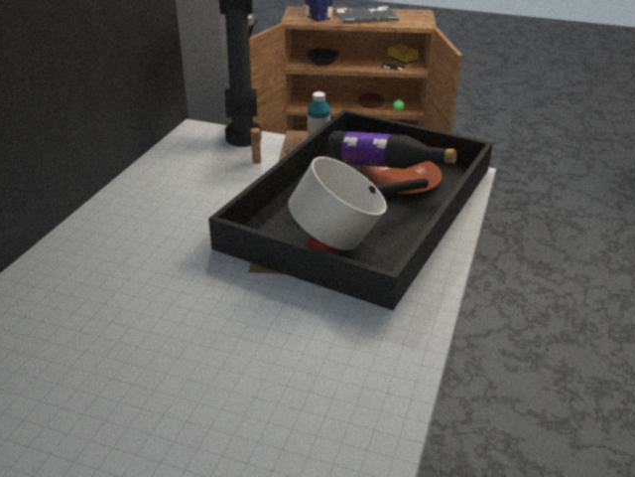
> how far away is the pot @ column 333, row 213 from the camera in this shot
4.1 feet
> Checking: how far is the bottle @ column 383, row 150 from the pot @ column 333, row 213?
1.1 feet
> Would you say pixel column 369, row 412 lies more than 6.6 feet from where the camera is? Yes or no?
no
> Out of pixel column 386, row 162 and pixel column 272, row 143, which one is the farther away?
pixel column 272, row 143
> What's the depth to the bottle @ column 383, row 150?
5.0 feet
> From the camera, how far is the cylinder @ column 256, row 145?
5.4 feet
